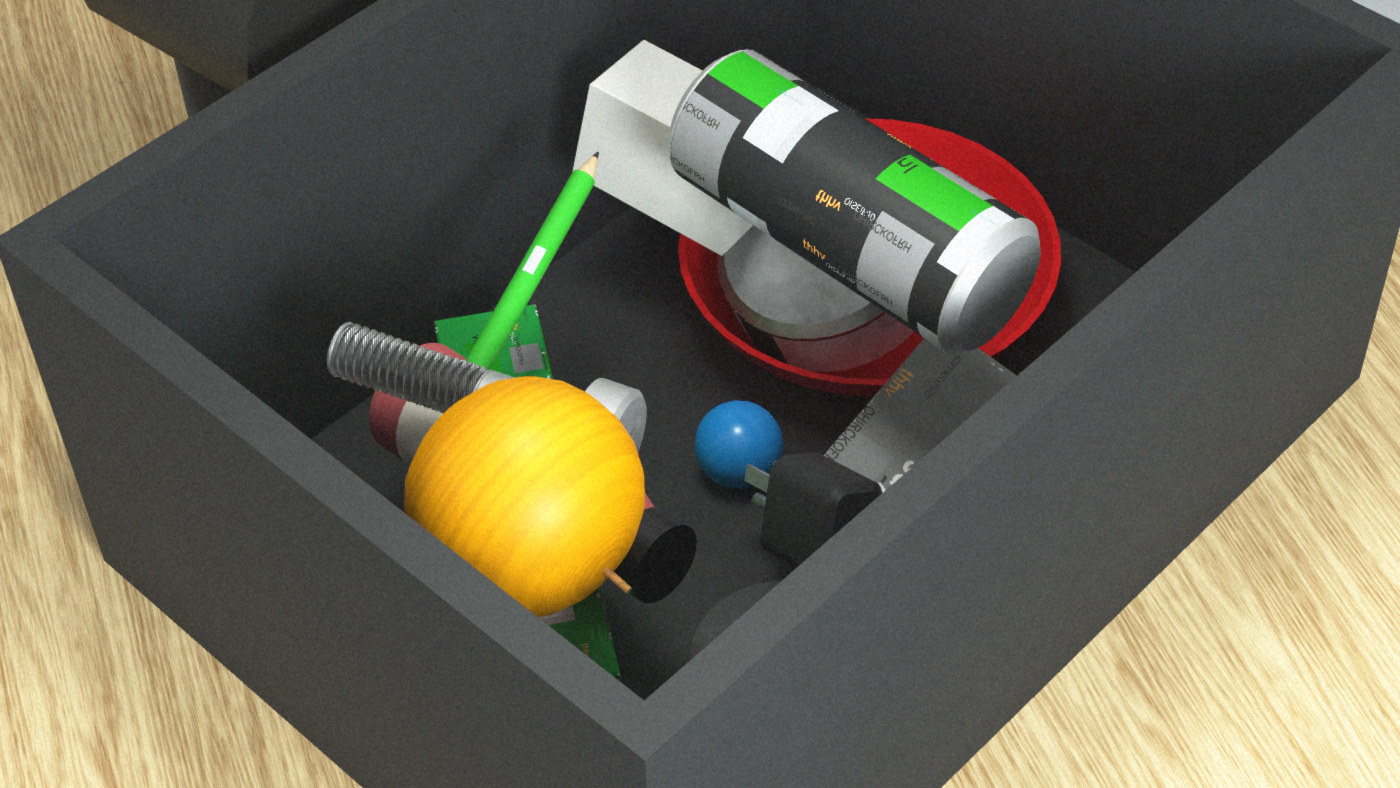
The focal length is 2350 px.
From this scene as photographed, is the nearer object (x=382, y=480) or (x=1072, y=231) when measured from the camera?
(x=382, y=480)

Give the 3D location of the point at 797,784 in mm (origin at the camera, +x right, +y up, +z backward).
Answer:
(30, -119, -719)

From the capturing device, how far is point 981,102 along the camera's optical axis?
0.993 meters

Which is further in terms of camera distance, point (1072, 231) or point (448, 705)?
point (1072, 231)

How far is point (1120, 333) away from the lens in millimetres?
731

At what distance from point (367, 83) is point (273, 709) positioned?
0.229 m

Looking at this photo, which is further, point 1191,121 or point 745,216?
point 1191,121

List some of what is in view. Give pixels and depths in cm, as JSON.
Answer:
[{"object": "can", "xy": [854, 201], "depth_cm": 79.8}, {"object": "ball", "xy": [737, 442], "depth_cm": 88.6}]

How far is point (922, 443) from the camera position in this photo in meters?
0.873

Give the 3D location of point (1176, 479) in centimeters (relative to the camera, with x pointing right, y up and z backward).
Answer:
(17.0, -3.1, -83.9)

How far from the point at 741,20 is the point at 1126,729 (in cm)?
35.6

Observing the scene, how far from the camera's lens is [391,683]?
74.1 cm

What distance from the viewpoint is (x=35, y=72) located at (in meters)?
1.096

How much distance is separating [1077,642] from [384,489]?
27.2cm

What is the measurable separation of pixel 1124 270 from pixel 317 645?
15.53 inches

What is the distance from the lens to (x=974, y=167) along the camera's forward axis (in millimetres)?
983

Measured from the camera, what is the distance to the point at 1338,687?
844mm

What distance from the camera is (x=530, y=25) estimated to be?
2.962 feet
